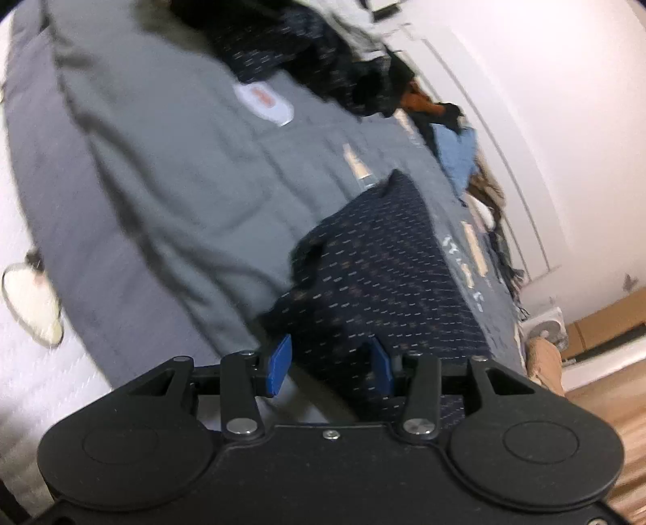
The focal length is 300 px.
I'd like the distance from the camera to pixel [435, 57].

56.6 inches

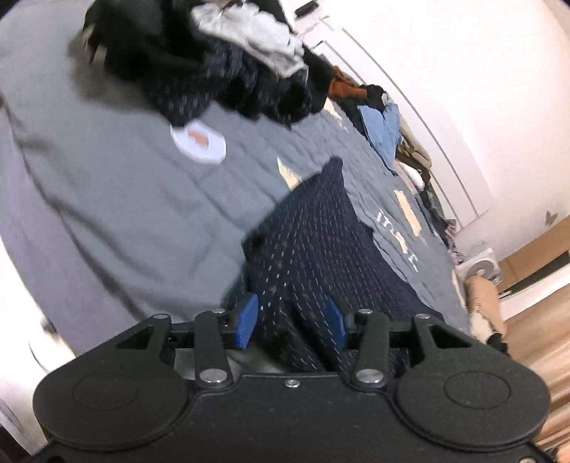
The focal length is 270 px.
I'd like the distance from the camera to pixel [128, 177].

6.8 inches

